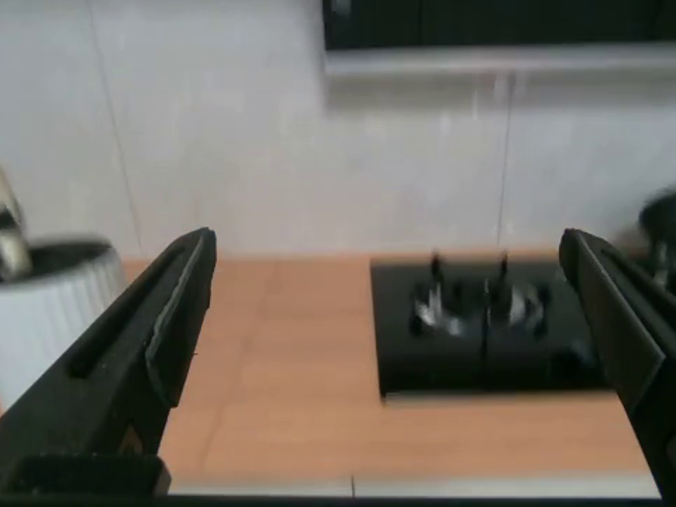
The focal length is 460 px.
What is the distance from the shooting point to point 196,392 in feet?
1.812

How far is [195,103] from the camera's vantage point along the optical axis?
915 millimetres

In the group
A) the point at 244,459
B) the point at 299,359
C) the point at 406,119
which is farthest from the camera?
the point at 406,119

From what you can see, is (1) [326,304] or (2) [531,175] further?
(2) [531,175]

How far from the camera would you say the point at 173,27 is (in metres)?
0.854

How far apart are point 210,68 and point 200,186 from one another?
24.4cm

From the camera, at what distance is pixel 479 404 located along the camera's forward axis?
0.514 meters

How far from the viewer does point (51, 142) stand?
37.97 inches

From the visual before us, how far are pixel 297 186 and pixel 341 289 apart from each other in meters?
0.316

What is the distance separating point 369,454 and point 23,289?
0.375 metres

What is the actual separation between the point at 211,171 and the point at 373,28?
1.450 ft

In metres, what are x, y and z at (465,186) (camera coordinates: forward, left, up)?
(0.970, -0.274, 0.144)

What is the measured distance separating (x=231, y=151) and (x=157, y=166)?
0.544 feet

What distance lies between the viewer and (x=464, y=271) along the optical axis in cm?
78.5

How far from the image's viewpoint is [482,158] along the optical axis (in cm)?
94.2

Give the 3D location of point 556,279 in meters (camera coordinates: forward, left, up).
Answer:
(0.747, -0.367, -0.044)

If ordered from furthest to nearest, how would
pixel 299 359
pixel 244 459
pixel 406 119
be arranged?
pixel 406 119 > pixel 299 359 > pixel 244 459

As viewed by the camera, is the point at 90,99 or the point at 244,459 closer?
the point at 244,459

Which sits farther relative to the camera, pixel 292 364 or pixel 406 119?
pixel 406 119

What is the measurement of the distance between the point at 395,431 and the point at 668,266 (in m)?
0.521

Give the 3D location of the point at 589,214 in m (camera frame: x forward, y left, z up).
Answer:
(0.990, -0.560, 0.087)

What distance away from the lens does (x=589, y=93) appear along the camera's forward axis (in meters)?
0.874

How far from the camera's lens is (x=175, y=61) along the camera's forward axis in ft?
2.889
